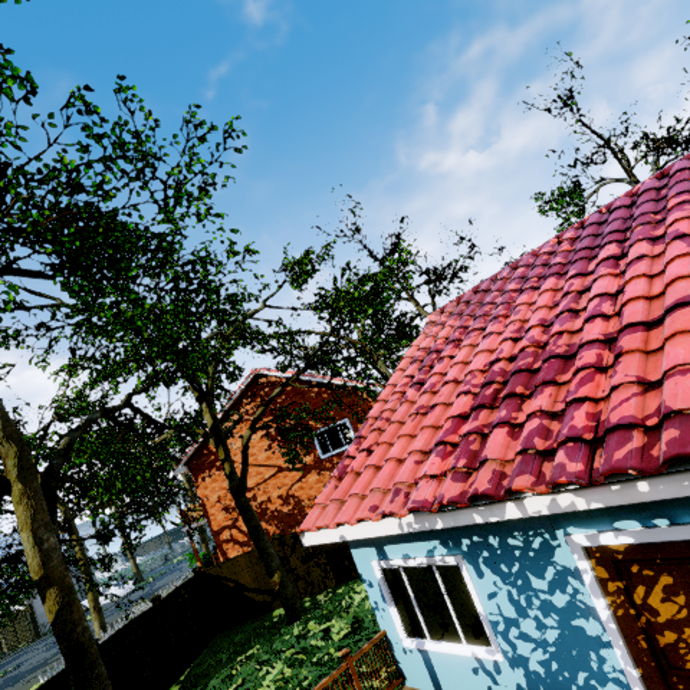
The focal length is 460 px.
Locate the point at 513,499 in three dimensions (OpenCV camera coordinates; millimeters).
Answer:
(1681, 1538, 4336)

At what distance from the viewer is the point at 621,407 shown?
3.92 metres

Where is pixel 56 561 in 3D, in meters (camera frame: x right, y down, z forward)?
(-4.71, 3.60, 7.92)

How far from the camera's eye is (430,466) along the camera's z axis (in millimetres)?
5742

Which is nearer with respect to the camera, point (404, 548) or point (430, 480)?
point (430, 480)

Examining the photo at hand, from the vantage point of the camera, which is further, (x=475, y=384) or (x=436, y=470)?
(x=475, y=384)

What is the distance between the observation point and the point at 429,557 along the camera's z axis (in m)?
6.27

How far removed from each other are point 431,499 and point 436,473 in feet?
1.20

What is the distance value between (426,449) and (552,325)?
2.52 m

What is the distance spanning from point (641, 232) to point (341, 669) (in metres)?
7.74

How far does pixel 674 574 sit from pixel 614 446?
1.51 meters

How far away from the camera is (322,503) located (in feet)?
25.1

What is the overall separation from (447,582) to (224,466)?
36.7ft

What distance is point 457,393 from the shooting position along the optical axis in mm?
6772

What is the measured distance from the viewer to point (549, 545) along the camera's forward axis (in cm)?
479

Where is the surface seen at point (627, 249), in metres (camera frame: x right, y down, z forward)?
(4.03, -1.35, 6.25)

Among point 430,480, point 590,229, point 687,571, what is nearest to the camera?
point 687,571

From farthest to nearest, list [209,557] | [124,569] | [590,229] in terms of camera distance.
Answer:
[124,569] > [209,557] > [590,229]

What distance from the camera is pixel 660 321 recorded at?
458cm

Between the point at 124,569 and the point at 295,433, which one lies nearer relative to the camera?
the point at 295,433

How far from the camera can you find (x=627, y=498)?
3.50 metres

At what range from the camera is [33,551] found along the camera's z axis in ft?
25.7

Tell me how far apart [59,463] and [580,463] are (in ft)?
31.0
